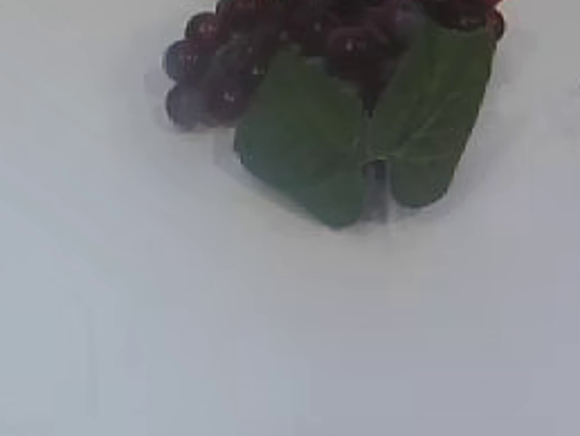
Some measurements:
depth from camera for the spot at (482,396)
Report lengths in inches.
16.4 inches
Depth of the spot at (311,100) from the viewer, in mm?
414 millimetres
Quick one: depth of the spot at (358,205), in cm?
43.8 centimetres
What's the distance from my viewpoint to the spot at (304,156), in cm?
42.9 centimetres
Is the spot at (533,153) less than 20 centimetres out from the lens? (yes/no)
no
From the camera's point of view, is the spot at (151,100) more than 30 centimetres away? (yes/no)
yes
